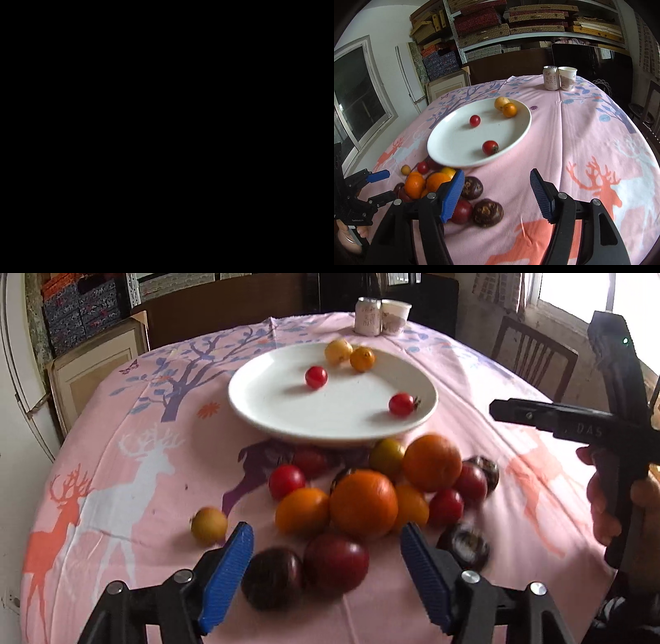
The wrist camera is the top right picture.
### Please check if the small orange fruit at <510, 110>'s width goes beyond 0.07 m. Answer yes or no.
No.

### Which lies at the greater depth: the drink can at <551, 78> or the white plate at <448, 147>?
drink can

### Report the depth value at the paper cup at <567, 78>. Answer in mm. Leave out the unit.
361

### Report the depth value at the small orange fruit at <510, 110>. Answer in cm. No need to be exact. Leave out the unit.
31

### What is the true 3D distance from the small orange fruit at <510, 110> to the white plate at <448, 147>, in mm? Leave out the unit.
177

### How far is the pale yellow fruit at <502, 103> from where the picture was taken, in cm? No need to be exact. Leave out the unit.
33

